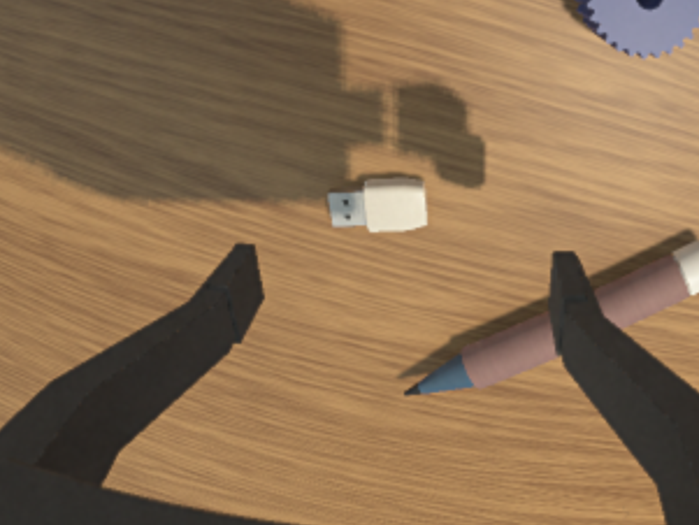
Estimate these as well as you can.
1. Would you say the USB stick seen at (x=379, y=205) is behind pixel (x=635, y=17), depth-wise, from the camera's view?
yes
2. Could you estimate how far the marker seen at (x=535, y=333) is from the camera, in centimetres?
around 20 cm
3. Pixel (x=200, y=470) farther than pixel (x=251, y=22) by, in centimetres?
around 12 cm
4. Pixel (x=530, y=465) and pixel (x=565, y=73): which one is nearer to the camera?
pixel (x=565, y=73)
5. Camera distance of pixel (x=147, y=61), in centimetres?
around 19 cm
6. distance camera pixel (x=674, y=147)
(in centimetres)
around 17 cm
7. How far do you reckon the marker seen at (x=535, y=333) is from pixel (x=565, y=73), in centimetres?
around 9 cm
